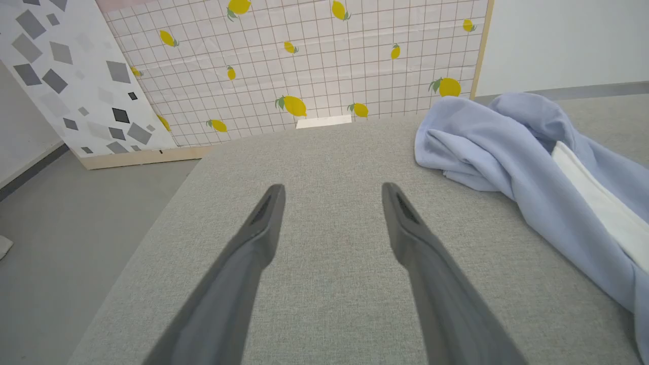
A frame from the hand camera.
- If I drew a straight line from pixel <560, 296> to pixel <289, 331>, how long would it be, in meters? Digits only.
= 0.224
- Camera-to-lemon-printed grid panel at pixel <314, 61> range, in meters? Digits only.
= 0.867
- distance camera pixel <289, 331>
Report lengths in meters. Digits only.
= 0.206
